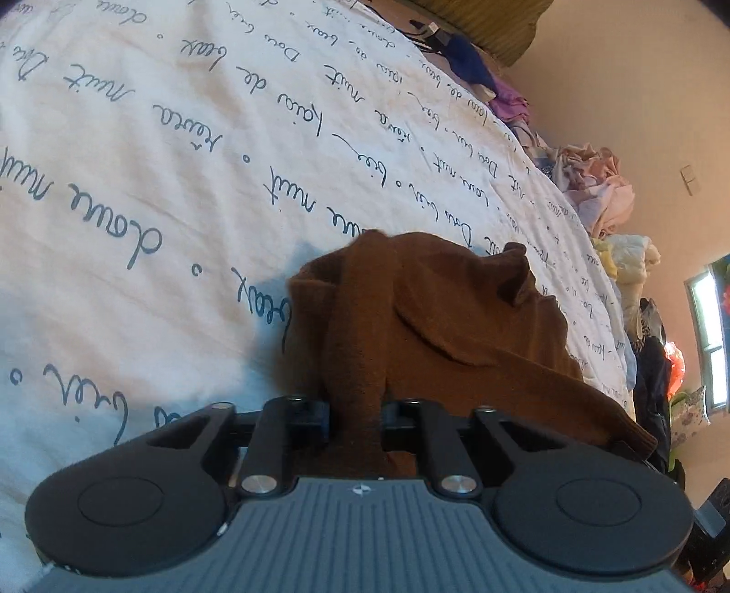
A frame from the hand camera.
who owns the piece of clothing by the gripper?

i can't tell who owns it from a photo.

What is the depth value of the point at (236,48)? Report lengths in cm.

approximately 16.7 centimeters

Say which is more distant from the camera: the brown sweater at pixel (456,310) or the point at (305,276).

the brown sweater at pixel (456,310)

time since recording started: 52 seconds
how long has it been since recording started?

it's been 52 seconds since recording started.

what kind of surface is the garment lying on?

a white sheet with cursive writing

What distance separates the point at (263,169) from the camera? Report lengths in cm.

approximately 16.5 centimeters

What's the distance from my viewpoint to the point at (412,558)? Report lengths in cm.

approximately 4.2 centimeters

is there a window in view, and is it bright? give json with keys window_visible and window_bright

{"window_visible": true, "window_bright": true}

